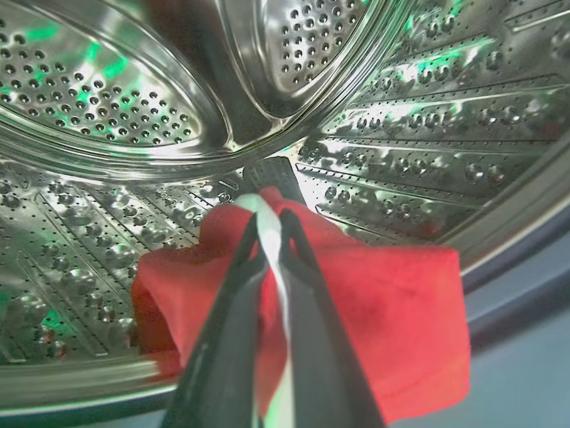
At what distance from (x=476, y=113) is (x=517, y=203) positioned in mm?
112

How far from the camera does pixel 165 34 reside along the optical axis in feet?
0.997

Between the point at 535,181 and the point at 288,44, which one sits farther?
the point at 288,44

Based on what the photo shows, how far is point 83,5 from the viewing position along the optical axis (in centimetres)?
25.7

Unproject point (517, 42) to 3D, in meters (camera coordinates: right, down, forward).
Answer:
(0.167, -0.123, 0.212)

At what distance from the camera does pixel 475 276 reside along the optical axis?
6.18 inches

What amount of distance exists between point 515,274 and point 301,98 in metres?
0.313

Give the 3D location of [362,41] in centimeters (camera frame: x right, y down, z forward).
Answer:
(9.1, -20.2, 35.2)

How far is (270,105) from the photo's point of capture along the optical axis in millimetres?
387

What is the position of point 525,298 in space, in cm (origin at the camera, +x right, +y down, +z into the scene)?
(10.8, 3.8, 13.9)

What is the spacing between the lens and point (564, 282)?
131 mm

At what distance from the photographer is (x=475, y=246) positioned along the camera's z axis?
16.4cm

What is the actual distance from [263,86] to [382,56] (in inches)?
5.56

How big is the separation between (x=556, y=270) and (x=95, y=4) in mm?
381

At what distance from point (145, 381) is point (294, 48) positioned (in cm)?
34.1

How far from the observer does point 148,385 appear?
161 millimetres

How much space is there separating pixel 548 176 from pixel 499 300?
65 mm

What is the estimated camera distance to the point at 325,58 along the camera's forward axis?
0.363 metres

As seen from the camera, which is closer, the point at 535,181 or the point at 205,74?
the point at 535,181

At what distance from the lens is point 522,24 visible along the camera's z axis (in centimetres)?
21.0
